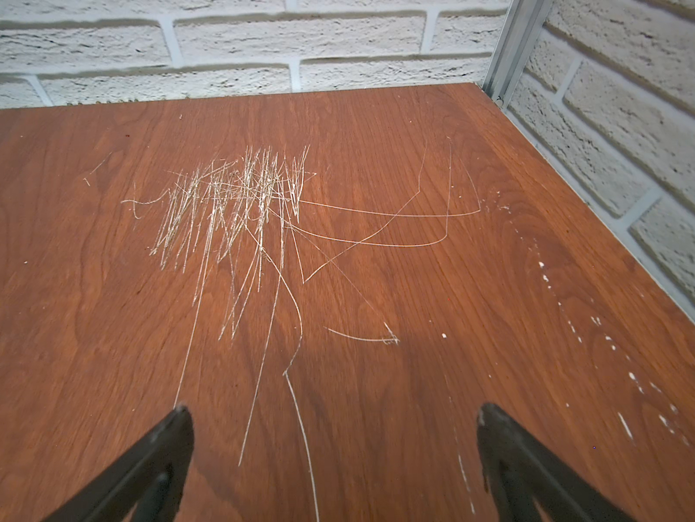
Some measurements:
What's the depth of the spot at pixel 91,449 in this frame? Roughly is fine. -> The camera is 14 centimeters from the spot at pixel 91,449.
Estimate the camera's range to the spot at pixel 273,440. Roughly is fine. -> It's about 15 centimeters away.
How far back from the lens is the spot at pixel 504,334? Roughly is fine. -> About 19 centimeters from the camera.
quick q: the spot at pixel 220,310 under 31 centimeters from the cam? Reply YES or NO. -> YES
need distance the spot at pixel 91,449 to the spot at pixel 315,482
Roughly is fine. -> Around 11 centimeters.
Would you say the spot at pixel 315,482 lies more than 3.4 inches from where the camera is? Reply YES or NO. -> YES
